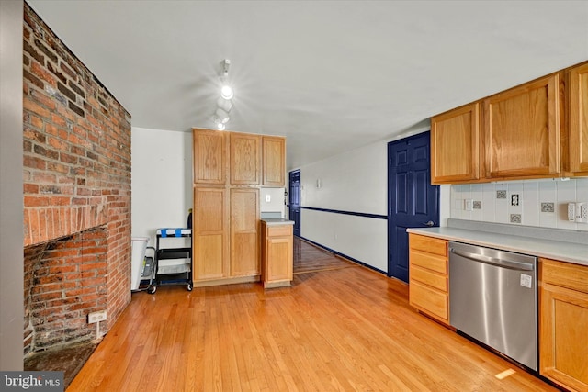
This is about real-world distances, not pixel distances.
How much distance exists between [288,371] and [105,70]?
8.69ft

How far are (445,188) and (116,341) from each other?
383cm

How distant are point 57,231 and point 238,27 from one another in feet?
5.33

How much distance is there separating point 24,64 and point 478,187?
379 centimetres

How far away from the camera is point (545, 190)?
2.29m

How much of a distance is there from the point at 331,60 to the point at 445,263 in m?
2.13

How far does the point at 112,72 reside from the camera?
6.64 ft

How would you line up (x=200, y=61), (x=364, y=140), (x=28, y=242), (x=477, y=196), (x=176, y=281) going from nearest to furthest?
(x=28, y=242) → (x=200, y=61) → (x=477, y=196) → (x=176, y=281) → (x=364, y=140)

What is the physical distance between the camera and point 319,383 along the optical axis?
176 centimetres

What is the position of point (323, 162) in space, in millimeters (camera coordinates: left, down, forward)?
(-717, -816, 6211)

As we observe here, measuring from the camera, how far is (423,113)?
2910 millimetres

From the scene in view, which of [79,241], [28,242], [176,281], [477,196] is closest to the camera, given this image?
[28,242]

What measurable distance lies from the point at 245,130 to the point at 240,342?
2.62 m

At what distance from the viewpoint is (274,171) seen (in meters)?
3.93

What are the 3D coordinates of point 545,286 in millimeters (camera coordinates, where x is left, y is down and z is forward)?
(-1740, 630, 1792)

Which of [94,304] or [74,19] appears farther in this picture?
[94,304]

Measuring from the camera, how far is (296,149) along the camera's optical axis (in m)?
4.99

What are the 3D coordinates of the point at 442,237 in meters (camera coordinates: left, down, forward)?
(-1.45, 0.40, 2.52)

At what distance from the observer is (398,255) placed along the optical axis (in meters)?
3.89

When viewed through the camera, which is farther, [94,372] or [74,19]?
[94,372]

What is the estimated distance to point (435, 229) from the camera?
9.91ft

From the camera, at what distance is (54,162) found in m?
1.57

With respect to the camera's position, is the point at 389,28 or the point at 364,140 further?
the point at 364,140
